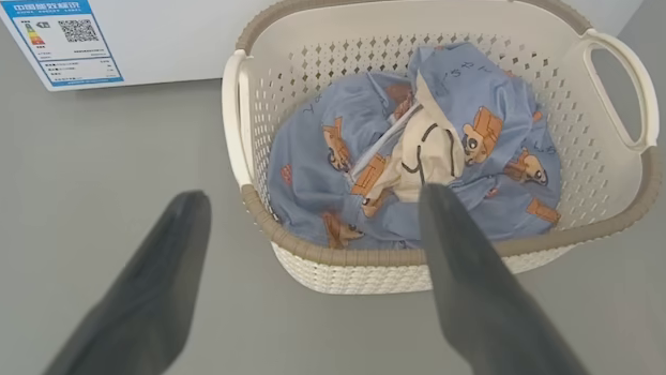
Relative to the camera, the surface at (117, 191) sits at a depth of 0.472 m.
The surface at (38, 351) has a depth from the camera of 0.414 m.
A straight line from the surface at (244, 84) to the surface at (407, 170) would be 0.139 m long.
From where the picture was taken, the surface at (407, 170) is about 0.402 m away.
